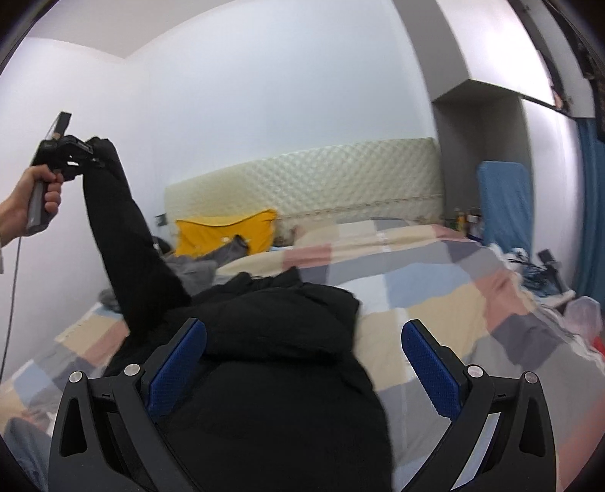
the point at (379, 102) further than 0.5m from cam yes
Depth of the point at (382, 109) from the viewer? Tell me briefly. Approximately 1.160m.
Ranking the point at (309, 322) and the point at (344, 381) by distance from the camera, which comes out farther? Tell me briefly. The point at (309, 322) is farther.
How far back from the lens is the point at (366, 173)? Tell me briefly. It's roughly 1.191m from the lens.
Camera distance of the point at (276, 119)? Tell me briefly. I'd say 1.259m.
